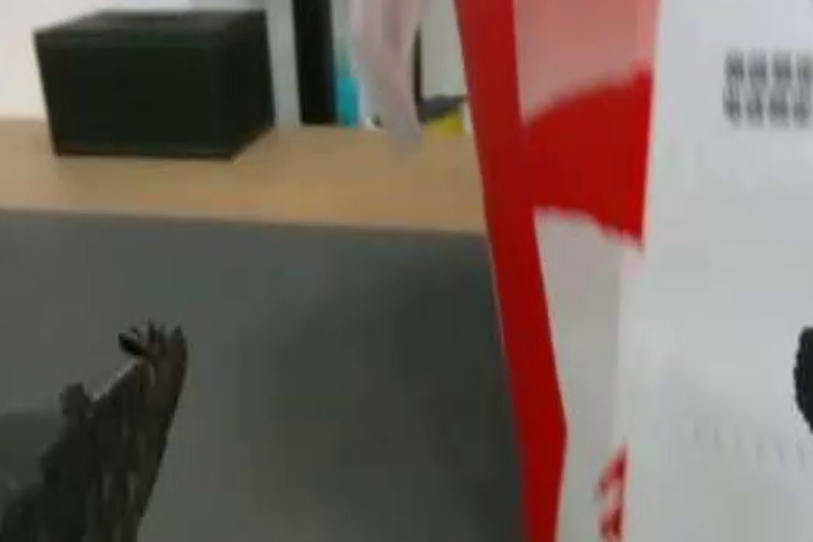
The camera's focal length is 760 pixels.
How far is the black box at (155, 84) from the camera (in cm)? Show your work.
Actual size ≈ 22.9 cm
Edges: (42, 84), (271, 84)
Apparent size = 271 − 42 = 229 px
Depth = focal length × actual size / apparent size = 760 × 22.9 / 229 = 76.0 cm
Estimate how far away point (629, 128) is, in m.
0.192
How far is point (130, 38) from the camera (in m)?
0.734
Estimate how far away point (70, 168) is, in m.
0.759
